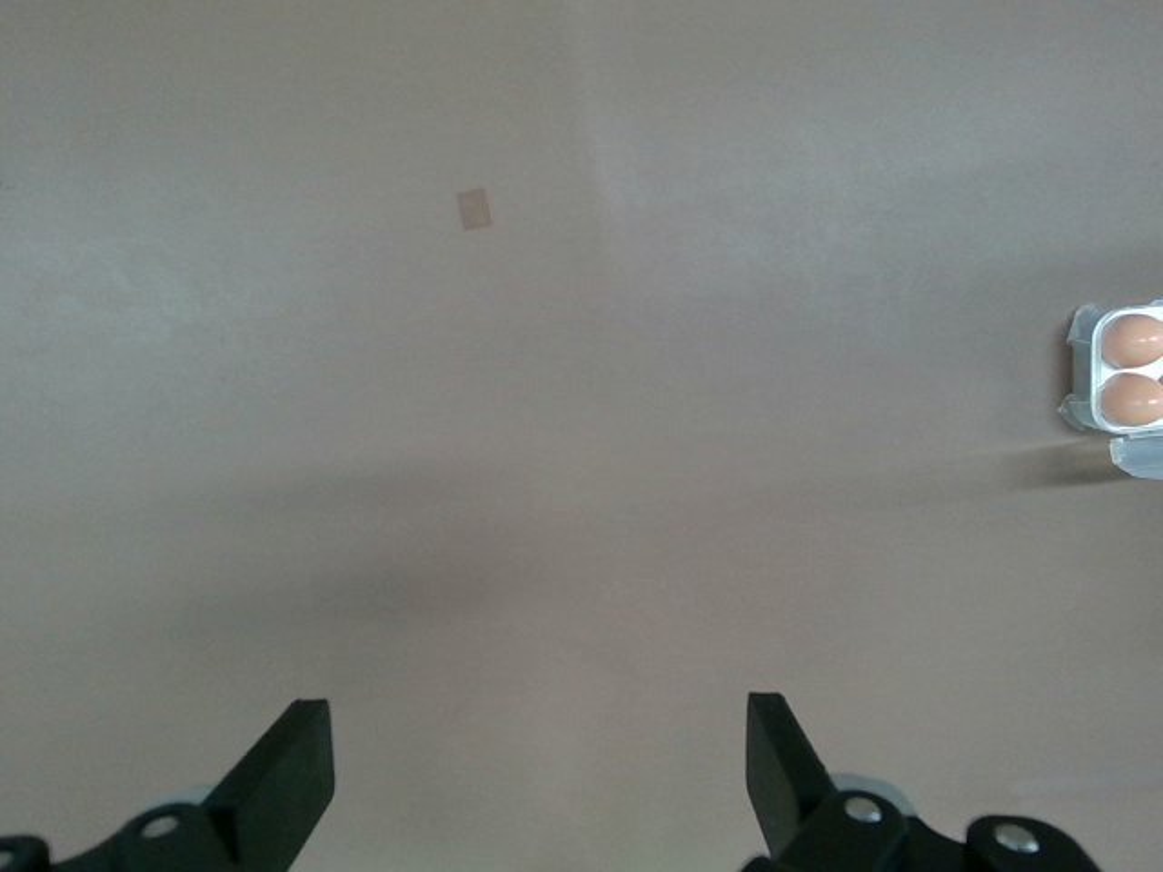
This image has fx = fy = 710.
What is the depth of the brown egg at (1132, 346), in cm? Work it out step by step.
Real size ≈ 3.9 cm
Edge pixels: (1132, 315), (1132, 366)
Size in pixels = 366 - 315 = 51 px
Distance from the camera = focal length · real size / size in pixels = 710 · 3.9 / 51 = 54.3 cm
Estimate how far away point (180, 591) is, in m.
0.613
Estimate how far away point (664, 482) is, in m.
0.598
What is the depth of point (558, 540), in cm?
60.6
